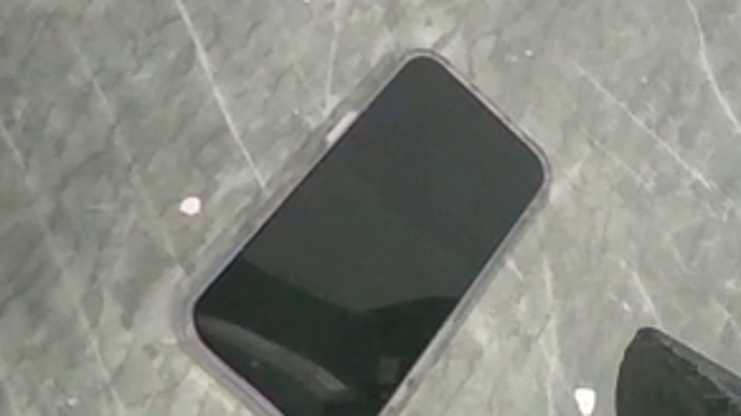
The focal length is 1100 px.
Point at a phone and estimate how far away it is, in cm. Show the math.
Position in the image: (338, 292)
Endpoints: (293, 189), (455, 323)
Size in pixels = sqrt((455 - 293)**2 + (323 - 189)**2) = 210 px
Physical size ~ 7.2 cm
Distance = focal length * physical size / size in pixels = 1100 * 7.2 / 210 = 37.7 cm
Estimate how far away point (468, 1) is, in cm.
44.1
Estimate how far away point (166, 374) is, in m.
0.35
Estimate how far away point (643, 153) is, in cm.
45.0
